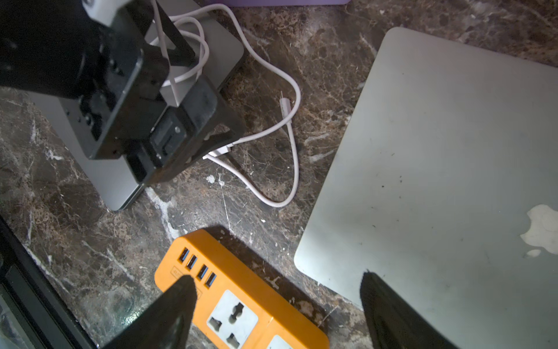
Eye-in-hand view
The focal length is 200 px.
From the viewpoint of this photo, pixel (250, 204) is 0.193 m away.
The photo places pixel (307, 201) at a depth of 0.183 m.
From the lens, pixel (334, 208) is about 0.165 m away.
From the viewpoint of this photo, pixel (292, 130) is 0.191 m away.
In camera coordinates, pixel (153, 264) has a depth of 0.209 m.
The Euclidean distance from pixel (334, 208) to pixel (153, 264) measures 0.198 m.
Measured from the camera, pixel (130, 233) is 0.217 m away.
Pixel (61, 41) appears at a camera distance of 0.079 m.
